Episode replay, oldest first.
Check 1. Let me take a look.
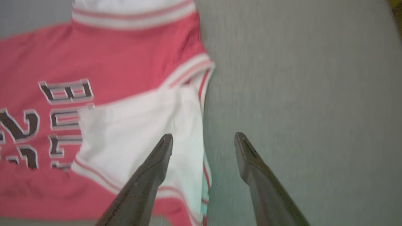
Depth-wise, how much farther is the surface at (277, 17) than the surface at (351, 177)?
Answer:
approximately 0.054 m
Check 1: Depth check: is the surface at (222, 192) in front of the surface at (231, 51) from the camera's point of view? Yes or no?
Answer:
yes
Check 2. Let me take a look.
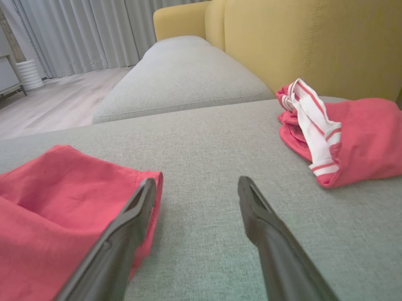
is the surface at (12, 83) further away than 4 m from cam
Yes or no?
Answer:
no
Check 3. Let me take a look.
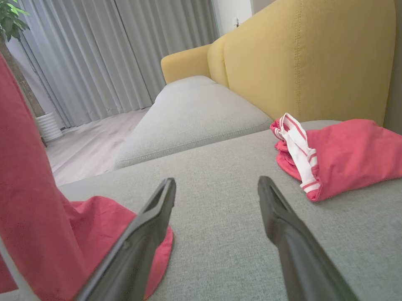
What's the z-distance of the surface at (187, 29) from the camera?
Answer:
approximately 3.524 m
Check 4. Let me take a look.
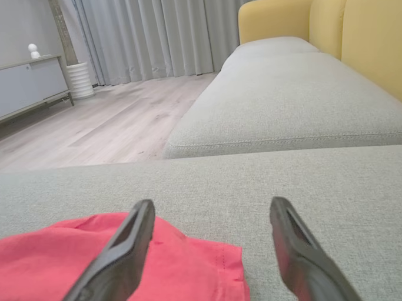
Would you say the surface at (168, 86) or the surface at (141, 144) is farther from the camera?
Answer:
the surface at (168, 86)
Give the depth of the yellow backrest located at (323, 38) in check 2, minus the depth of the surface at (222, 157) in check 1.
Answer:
0.323 m
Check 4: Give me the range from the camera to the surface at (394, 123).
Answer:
approximately 0.556 m
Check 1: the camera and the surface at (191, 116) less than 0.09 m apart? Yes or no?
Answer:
no
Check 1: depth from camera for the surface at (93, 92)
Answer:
approximately 0.200 m
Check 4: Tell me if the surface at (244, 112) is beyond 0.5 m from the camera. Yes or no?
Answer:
yes
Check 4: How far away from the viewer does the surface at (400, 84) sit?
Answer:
approximately 0.755 m
